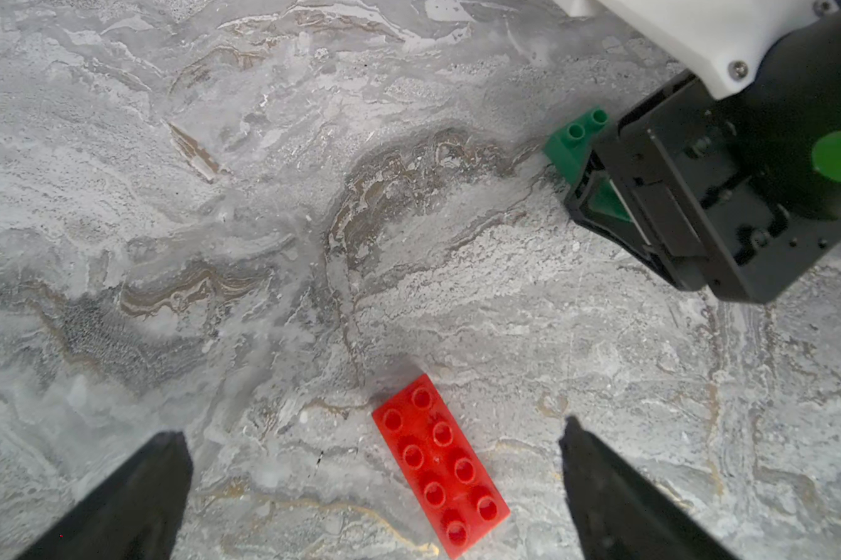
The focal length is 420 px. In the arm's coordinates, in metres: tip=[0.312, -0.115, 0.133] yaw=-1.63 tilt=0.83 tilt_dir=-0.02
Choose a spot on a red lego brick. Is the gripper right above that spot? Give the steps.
Red lego brick: pixel (440, 465)
Spot straight below the gripper: (386, 421)
Offset right in the image ≈ 0.024 m
Offset up in the image ≈ -0.017 m
Image right, in the arm's axes = (cos(yaw), sin(yaw)) = (cos(-1.63), sin(-1.63)) = (-0.059, -0.998)
Image up, in the arm's axes = (-sin(yaw), cos(yaw)) = (0.998, -0.059)
Move = offset right × image right + offset up × image up = 0.024 × (-0.059, -0.998) + (-0.017) × (0.998, -0.059) = (-0.018, -0.023) m
Target = tip + move = (0.312, -0.115) + (-0.018, -0.023) = (0.294, -0.138) m
Length of the move = √((-0.018)² + (-0.023)²) = 0.029 m
Lined up (within 0.02 m)? 0.029 ≥ 0.02, so no
